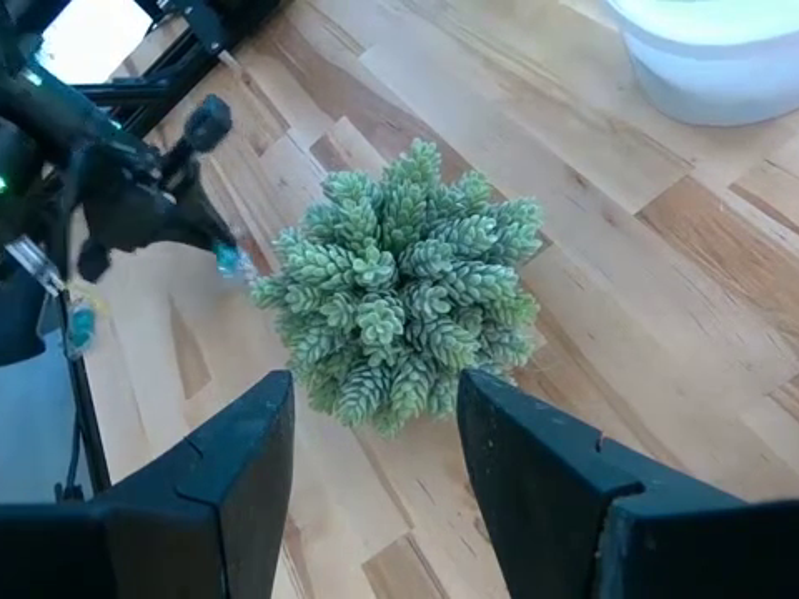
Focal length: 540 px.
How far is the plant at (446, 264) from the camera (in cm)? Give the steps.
Actual size ≈ 14.0 cm
Opposite edges: (288, 347), (540, 215)
Size in pixels = √((540 − 288)² + (347 − 215)²) = 284 px
Distance from the camera = focal length × actual size / size in pixels = 540 × 14.0 / 284 = 26.6 cm
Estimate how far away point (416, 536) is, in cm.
32.6
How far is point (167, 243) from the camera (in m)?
0.556
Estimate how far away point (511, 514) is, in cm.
8.2
